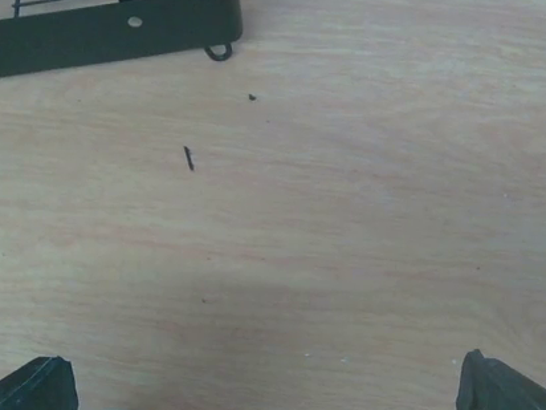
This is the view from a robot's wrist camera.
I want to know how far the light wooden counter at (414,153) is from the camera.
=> Maybe 12.5 inches.
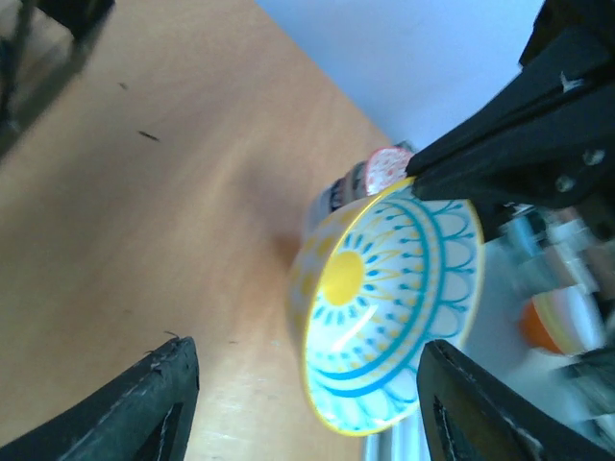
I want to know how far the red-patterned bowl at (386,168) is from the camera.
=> Maybe 14.0 inches.
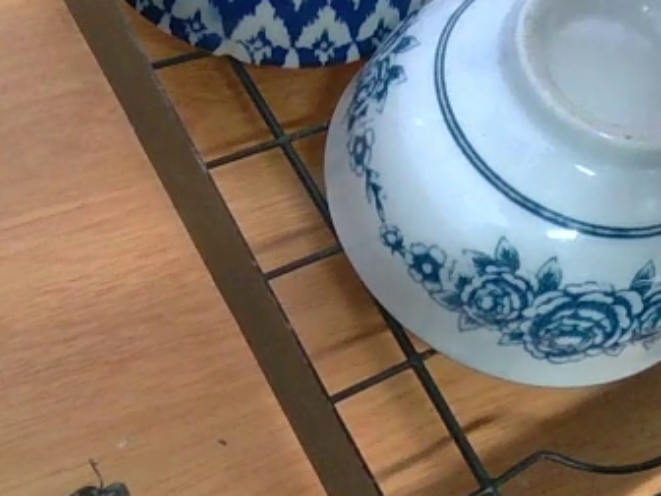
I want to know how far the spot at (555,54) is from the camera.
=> Maybe 6.4 inches.
